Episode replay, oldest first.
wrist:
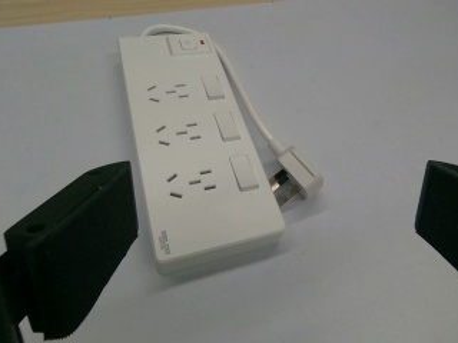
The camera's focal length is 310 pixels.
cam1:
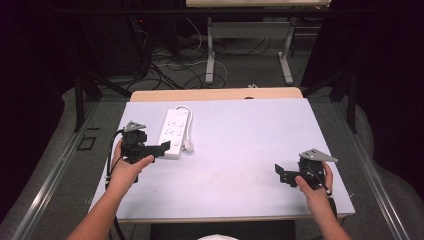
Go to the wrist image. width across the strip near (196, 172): 8 centimeters
